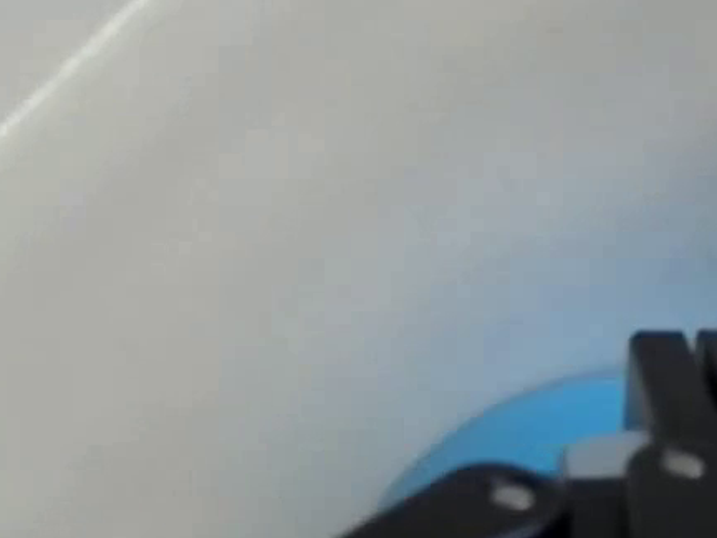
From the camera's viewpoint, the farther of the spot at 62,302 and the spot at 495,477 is the spot at 62,302.
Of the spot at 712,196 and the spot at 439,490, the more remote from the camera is the spot at 712,196.
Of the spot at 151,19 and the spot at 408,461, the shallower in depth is the spot at 151,19.
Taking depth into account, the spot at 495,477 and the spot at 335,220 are 141 mm apart.
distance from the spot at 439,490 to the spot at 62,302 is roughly 158 mm
